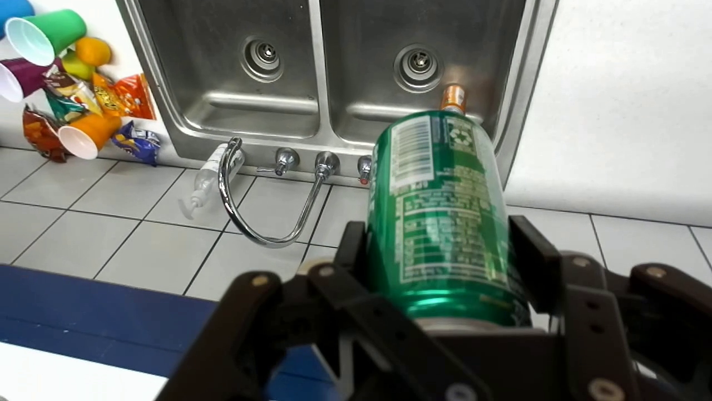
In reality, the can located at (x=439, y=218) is 5 centimeters wide.
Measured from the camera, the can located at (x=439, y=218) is 14 centimeters away.
